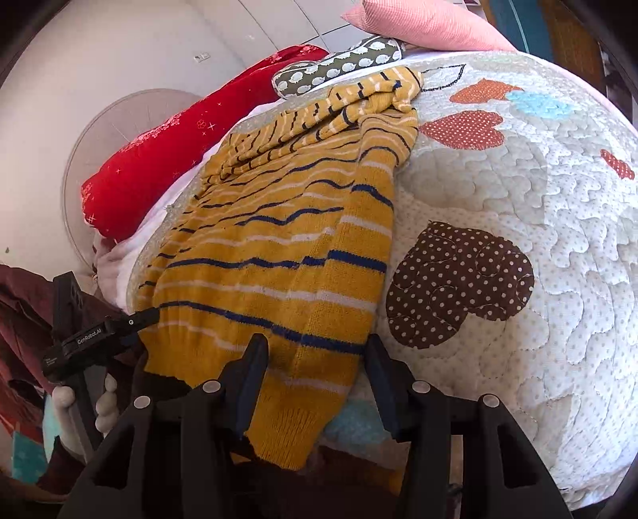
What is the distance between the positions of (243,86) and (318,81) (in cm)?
32.2

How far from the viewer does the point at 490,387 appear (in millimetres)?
76

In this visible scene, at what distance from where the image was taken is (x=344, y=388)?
11.0cm

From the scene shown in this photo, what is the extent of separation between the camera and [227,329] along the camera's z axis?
16.1cm

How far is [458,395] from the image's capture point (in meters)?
0.083

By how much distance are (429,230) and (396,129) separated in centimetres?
12.2

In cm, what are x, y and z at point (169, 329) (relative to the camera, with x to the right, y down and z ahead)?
(-14.2, 5.3, 20.6)

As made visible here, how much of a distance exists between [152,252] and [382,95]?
1.427ft

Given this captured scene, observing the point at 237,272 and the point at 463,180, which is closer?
the point at 463,180

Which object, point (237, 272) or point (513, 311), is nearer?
point (513, 311)

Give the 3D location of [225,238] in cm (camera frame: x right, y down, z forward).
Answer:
(-8.0, -3.3, 20.9)

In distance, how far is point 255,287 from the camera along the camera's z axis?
6.30 inches

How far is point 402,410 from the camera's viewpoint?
0.067 metres

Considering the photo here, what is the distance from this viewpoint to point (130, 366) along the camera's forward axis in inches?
14.50

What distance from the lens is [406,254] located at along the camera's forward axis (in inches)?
4.94

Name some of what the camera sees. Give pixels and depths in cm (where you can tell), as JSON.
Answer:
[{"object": "quilt", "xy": [518, 240], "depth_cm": 9.4}, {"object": "pink pillow", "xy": [430, 24]}, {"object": "red blanket", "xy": [191, 139], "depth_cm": 64.7}, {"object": "patterned cushion", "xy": [338, 64], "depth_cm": 50.3}]

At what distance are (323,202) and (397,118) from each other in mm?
139

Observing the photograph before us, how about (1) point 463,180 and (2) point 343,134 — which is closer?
(1) point 463,180
